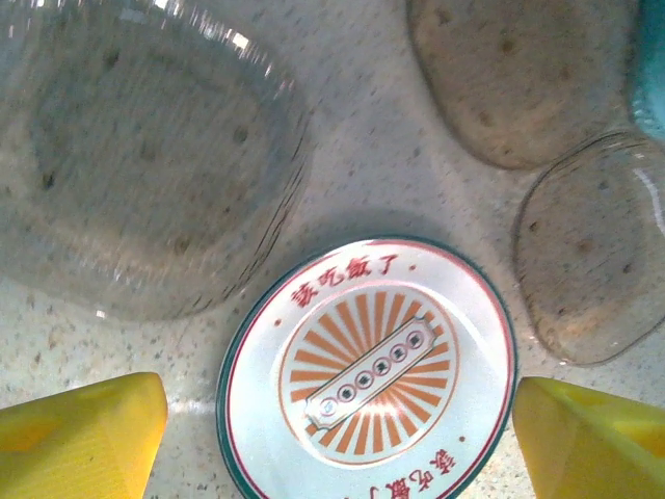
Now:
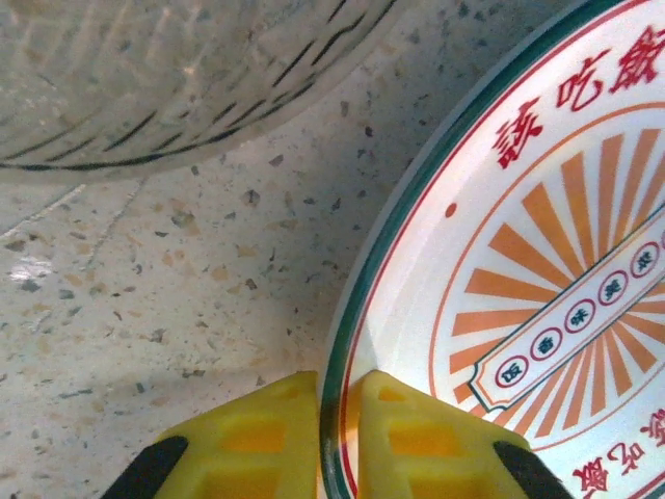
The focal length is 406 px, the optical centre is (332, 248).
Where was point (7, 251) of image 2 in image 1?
[150, 343]
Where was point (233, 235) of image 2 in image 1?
[230, 327]
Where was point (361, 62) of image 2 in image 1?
[269, 256]
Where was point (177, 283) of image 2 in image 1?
[210, 349]
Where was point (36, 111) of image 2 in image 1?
[161, 294]
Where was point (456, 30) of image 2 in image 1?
[305, 237]
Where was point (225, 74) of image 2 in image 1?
[221, 271]
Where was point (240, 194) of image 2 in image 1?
[231, 311]
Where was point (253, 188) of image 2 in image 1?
[235, 308]
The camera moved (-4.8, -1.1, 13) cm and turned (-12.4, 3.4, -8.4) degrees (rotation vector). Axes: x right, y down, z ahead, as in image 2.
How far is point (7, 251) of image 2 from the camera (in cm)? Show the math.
In image 1: (150, 343)
Lens distortion: small
With the camera's turn undone = (150, 343) rotated by (12.4, -3.4, 8.4) degrees = (118, 226)
Shift in x = 118 - 7 = 111 px
Pixels from centre = 118 - 332 = -214 px
Depth = (focal length * move right - pixels from centre * move ahead) / shift = (406 * (-4.8) - (-214) * 13) / 111 = (-1948.8 - (-2782)) / 111 = 833.2 / 111 = 7.5 cm
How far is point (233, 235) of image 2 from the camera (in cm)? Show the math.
In image 1: (230, 327)
Lens distortion: small
With the camera's turn undone = (230, 327) rotated by (12.4, -3.4, 8.4) degrees = (202, 222)
Shift in x = 202 - 233 = -31 px
Pixels from centre = 202 - 332 = -130 px
Depth = (focal length * move right - pixels from centre * move ahead) / shift = (406 * (-4.8) - (-130) * 13) / (-31) = (-1948.8 - (-1690)) / (-31) = -258.8 / (-31) = 8.3 cm
